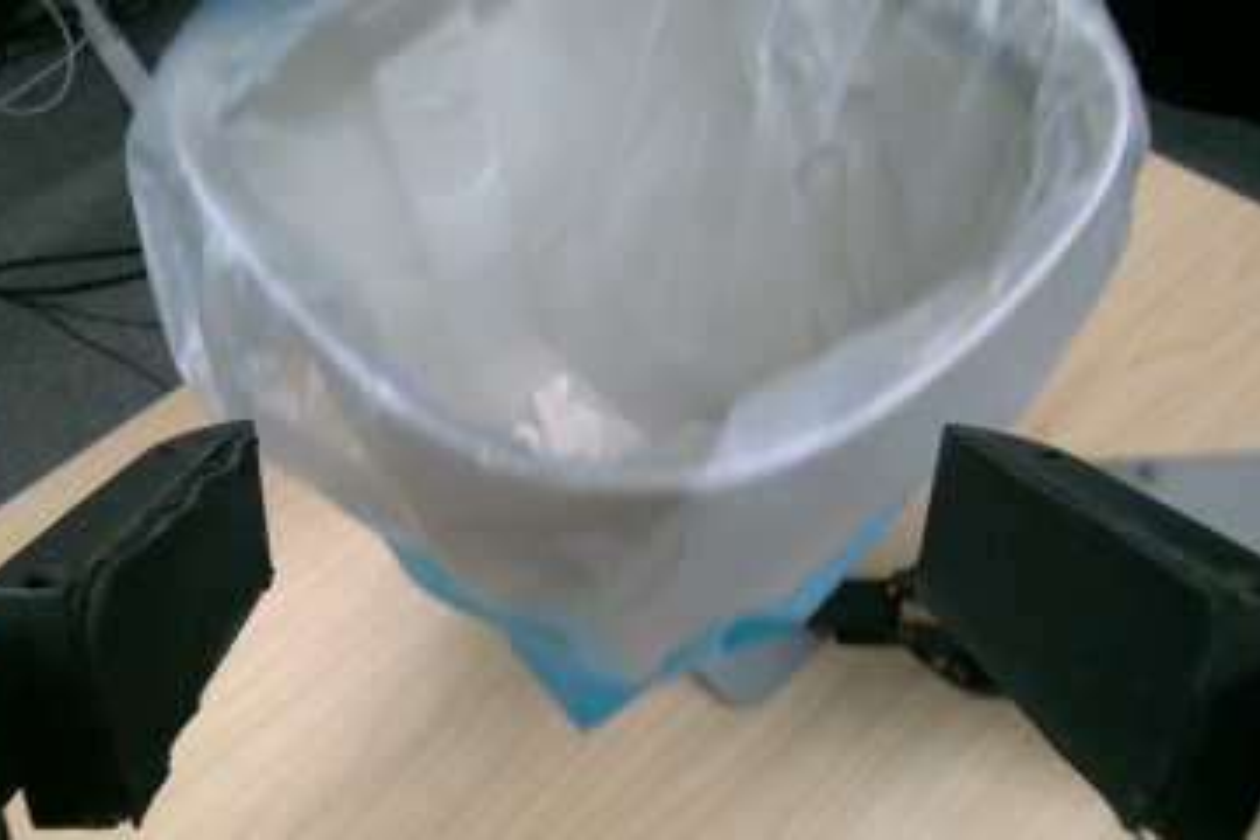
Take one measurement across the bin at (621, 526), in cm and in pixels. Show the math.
True size ≈ 19.5 cm
Opposite edges: (180, 364), (1051, 364)
Apparent size = 1051 − 180 = 871 px
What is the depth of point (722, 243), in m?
0.287
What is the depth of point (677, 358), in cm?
34.7
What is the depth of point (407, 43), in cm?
24.0
